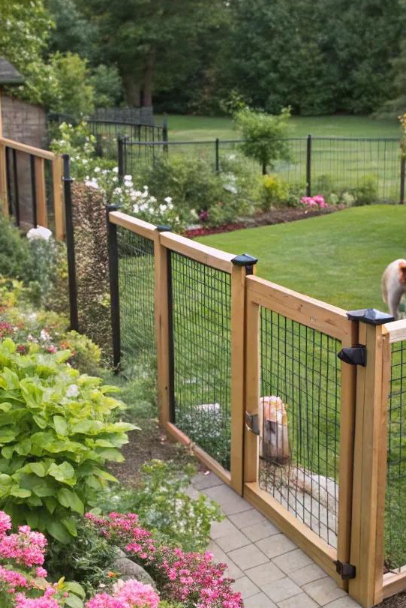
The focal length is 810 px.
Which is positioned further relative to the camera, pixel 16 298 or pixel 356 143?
pixel 356 143

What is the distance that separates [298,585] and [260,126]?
12.1 meters

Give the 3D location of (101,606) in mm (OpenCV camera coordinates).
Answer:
(-242, 720, 1946)

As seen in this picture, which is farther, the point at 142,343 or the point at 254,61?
the point at 254,61

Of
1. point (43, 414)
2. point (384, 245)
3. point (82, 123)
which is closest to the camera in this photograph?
point (43, 414)

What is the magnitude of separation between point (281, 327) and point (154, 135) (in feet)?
36.0

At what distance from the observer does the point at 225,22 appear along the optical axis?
3623cm

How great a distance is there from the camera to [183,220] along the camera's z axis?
12.0 metres

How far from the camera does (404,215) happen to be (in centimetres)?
1331

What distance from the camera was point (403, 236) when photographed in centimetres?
1173

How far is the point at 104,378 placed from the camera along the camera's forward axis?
19.6 ft

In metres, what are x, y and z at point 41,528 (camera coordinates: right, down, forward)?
(-0.60, 0.84, 3.05)

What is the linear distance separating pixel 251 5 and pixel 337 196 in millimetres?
24177

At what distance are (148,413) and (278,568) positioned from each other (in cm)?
181

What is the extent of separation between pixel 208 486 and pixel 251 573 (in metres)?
0.90

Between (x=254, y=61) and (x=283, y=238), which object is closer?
(x=283, y=238)

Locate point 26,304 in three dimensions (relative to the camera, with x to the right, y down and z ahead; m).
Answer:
(-1.59, 0.01, 7.32)

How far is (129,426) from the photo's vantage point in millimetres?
3450

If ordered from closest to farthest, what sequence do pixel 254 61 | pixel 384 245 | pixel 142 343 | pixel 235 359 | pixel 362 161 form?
pixel 235 359 < pixel 142 343 < pixel 384 245 < pixel 362 161 < pixel 254 61

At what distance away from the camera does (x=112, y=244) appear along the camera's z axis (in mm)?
6204

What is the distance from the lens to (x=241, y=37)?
36.5 m

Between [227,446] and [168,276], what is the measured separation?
1116mm

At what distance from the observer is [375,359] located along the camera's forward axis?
3.20m
